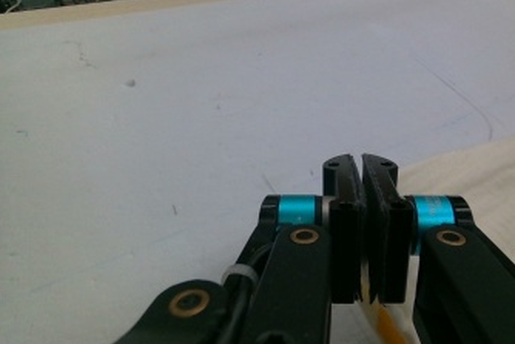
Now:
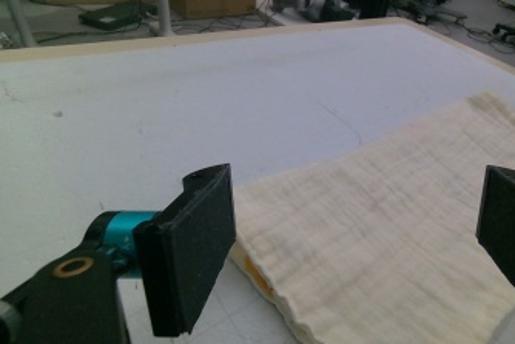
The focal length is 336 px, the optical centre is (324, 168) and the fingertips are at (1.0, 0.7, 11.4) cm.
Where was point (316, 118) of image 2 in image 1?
[429, 92]
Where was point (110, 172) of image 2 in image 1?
[185, 162]
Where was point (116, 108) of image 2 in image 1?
[192, 76]
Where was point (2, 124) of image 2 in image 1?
[75, 95]
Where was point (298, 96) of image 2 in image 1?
[404, 61]
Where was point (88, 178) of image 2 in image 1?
[161, 169]
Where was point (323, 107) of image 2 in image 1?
[436, 76]
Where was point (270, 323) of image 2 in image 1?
out of view
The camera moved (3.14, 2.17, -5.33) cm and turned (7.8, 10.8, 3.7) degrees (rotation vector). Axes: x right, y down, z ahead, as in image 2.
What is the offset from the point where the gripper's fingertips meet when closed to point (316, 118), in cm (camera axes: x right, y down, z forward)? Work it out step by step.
Match in image 1: (429, 92)
Lens distortion: small
Corrected for the turn = (429, 92) rotated by (-7.8, -10.8, -3.7) degrees = (358, 137)
Parallax in x = 358 − 316 = 42 px
Pixels from centre = 358 − 324 = 34 px
Depth = (focal length × move right − pixels from centre × move ahead) ÷ parallax = (336 × 3.14 − 34 × (-5.33)) ÷ 42 = (1055.04 − (-181.22)) ÷ 42 = 1236.26 ÷ 42 = 29.4 cm
Right of the camera = (x − centre x) × depth ÷ focal length = (316 − 324) × 29.4 ÷ 336 = -0.7 cm
Down from the camera = (y − centre y) × depth ÷ focal length = (118 − 168) × 29.4 ÷ 336 = -4.4 cm
Offset = (right, down, depth) − fingertips = (-0.7, -4.4, 29.4) − (1.0, 0.7, 11.4) = (-1.7, -5.1, 18.0) cm
Between the fingers? no
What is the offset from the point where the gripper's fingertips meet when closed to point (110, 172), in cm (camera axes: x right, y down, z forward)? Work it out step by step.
Match in image 1: (185, 162)
Lens distortion: small
Corrected for the turn = (185, 162) rotated by (-7.8, -10.8, -3.7) degrees = (103, 222)
Parallax in y = 222 − 172 = 50 px
Pixels from centre = 222 − 168 = 54 px
Depth = (focal length × move down − pixels from centre × move ahead) ÷ parallax = (336 × 2.17 − 54 × (-5.33)) ÷ 50 = (729.12 − (-287.82)) ÷ 50 = 1016.94 ÷ 50 = 20.3 cm
Right of the camera = (x − centre x) × depth ÷ focal length = (110 − 324) × 20.3 ÷ 336 = -12.9 cm
Down from the camera = (y − centre y) × depth ÷ focal length = (172 − 168) × 20.3 ÷ 336 = 0.2 cm
Offset = (right, down, depth) − fingertips = (-12.9, 0.2, 20.3) − (1.0, 0.7, 11.4) = (-13.9, -0.5, 8.9) cm
Between the fingers? no
